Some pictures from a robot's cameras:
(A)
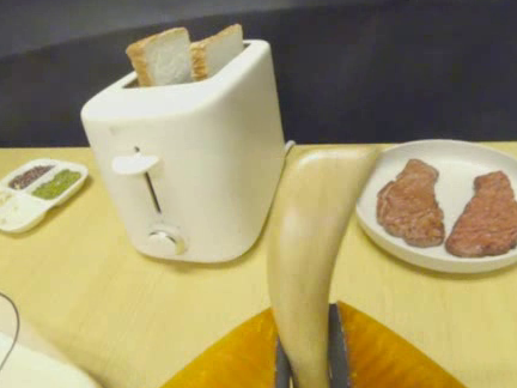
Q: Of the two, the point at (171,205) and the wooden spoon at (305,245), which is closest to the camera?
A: The wooden spoon at (305,245) is nearer.
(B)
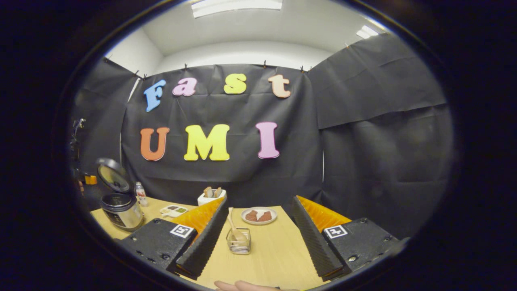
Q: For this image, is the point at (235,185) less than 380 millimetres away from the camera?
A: No.
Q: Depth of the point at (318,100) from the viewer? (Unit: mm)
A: About 1035 millimetres from the camera.
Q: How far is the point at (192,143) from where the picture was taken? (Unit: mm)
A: About 904 millimetres.
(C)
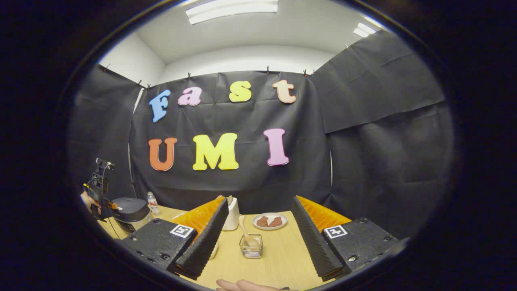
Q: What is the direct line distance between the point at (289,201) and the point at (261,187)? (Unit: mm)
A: 257 millimetres
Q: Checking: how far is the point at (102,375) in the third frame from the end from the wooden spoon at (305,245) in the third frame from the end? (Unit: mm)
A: Looks like 229 millimetres.
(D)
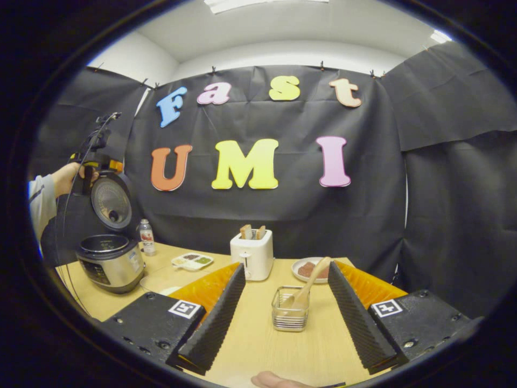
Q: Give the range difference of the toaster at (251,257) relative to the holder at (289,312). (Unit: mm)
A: 252 millimetres more distance.
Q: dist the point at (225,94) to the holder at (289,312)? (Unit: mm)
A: About 1263 millimetres, straight-line.
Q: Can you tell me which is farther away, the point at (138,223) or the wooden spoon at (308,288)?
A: It's the point at (138,223).
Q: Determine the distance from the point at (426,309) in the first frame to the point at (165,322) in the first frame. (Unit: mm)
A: Roughly 195 millimetres in a straight line.
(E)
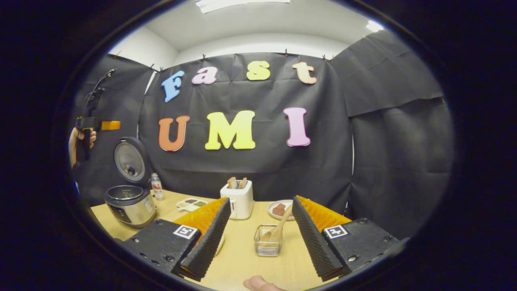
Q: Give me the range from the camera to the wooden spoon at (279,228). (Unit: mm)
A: 305 millimetres or so.
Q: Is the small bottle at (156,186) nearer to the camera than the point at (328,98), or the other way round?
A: Pretty sure it's the small bottle at (156,186).
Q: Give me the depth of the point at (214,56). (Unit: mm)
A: 950 millimetres or so.
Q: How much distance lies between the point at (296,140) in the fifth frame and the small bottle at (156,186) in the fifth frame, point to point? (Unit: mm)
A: 973 millimetres
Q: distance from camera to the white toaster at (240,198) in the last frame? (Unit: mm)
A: Roughly 507 millimetres from the viewpoint.
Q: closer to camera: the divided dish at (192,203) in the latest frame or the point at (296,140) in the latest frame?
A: Going with the divided dish at (192,203) in the latest frame.
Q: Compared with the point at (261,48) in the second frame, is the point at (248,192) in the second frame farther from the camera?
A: No.
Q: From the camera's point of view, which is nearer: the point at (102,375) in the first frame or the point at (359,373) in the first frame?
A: The point at (359,373) in the first frame.
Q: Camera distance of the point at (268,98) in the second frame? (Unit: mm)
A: About 1037 millimetres.
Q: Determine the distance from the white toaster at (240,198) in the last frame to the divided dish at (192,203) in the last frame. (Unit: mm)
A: About 336 millimetres apart.
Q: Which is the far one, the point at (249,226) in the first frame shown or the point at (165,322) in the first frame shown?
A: the point at (249,226) in the first frame shown
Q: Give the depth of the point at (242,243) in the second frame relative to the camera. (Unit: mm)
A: Looks like 319 millimetres.
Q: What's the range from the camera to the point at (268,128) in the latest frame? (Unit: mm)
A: 892 millimetres, roughly.
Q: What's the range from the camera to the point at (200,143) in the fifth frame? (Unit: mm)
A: About 879 millimetres.
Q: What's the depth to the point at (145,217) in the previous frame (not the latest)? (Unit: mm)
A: Close to 973 millimetres.
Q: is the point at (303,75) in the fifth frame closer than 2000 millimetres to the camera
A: Yes.
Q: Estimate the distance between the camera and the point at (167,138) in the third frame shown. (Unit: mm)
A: Somewhere near 919 millimetres.
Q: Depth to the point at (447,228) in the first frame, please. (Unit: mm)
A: That's 314 millimetres.
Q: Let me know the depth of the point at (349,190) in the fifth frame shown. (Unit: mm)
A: Maybe 813 millimetres.
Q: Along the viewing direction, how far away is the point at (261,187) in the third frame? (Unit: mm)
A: Its depth is about 936 millimetres.
